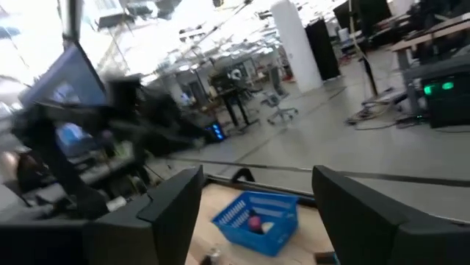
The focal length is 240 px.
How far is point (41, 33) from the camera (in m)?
3.050
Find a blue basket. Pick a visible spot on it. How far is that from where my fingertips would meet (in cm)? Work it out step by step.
Where the fingertips would meet: at (258, 174), depth ~ 10.9 cm
Blue basket: at (275, 206), depth ~ 50.1 cm
Forward = object depth - fingertip depth = 50.1 - 10.9 = 39.2 cm
Right of the fingertips ~ 7.2 cm
Down from the fingertips ~ 13.3 cm
Distance = sqrt(forward**2 + right**2 + down**2) = sqrt(39.2**2 + 7.2**2 + 13.3**2) = 42.0 cm
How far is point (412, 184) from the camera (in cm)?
171.8
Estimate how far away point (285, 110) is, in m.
4.610
